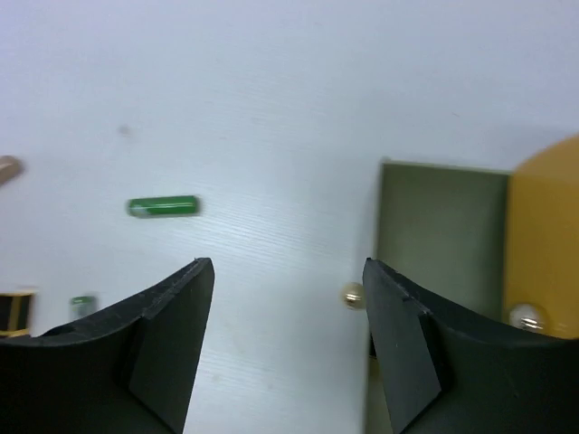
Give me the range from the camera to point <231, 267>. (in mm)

356 millimetres

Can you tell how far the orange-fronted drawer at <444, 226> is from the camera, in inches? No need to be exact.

12 inches

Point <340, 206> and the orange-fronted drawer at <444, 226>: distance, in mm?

98 millimetres

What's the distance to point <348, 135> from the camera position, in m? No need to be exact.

0.37 metres

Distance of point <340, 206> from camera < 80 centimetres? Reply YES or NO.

YES

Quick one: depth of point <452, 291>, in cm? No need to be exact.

32 centimetres

